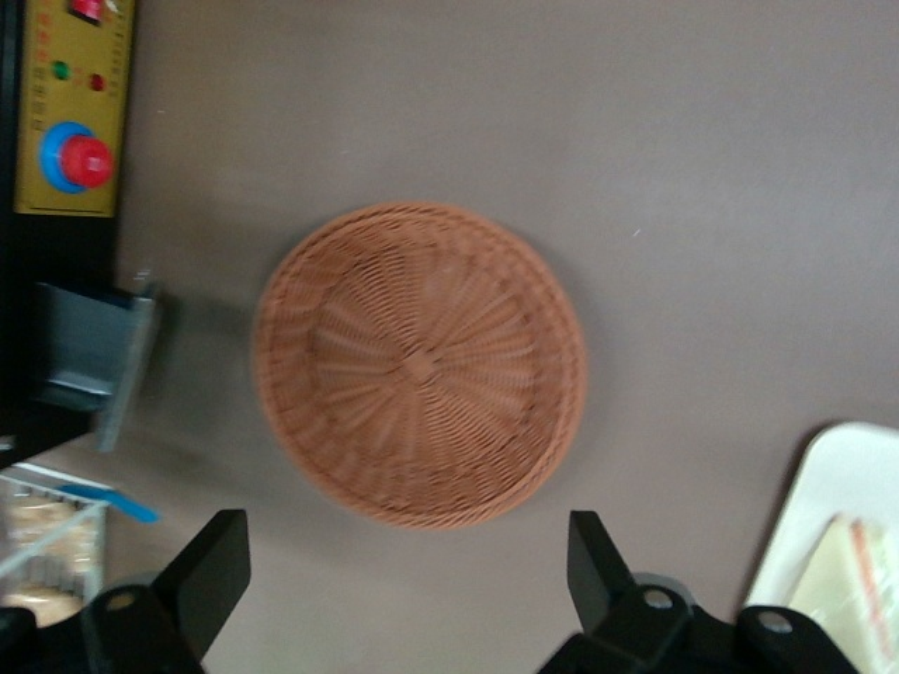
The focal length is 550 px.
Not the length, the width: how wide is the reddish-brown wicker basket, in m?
0.292 metres

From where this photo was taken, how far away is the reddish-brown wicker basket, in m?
0.505 metres

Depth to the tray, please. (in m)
0.477 metres

